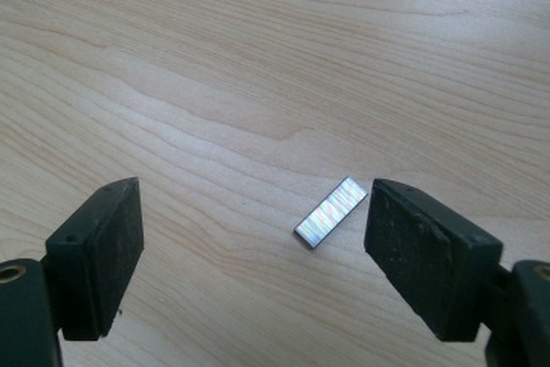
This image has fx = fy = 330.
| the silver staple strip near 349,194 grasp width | 1.2 cm |
